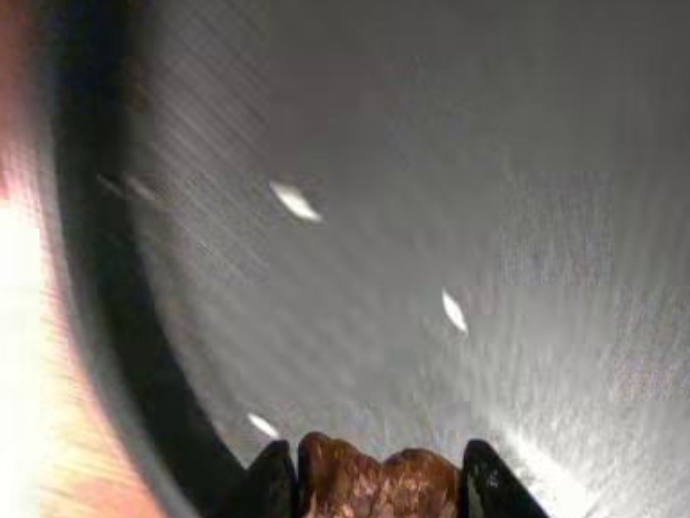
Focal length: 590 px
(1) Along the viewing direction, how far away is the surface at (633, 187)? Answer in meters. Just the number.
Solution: 0.133
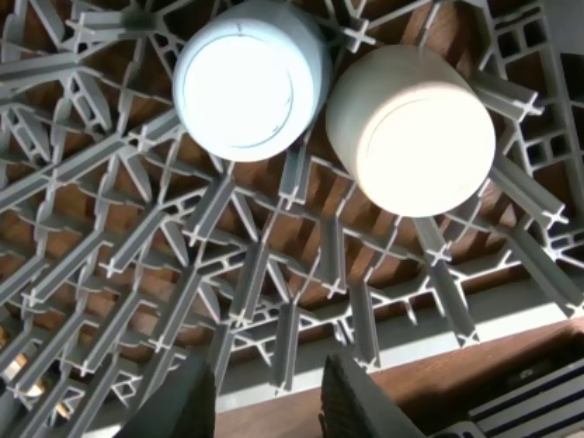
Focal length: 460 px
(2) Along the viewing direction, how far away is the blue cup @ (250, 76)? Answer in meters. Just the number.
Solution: 0.173
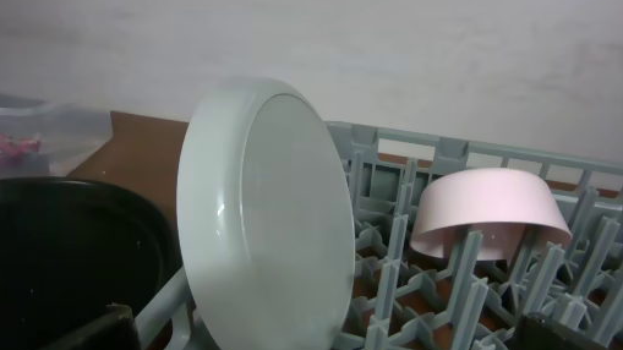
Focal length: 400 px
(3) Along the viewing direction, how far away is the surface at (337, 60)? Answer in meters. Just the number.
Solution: 0.588
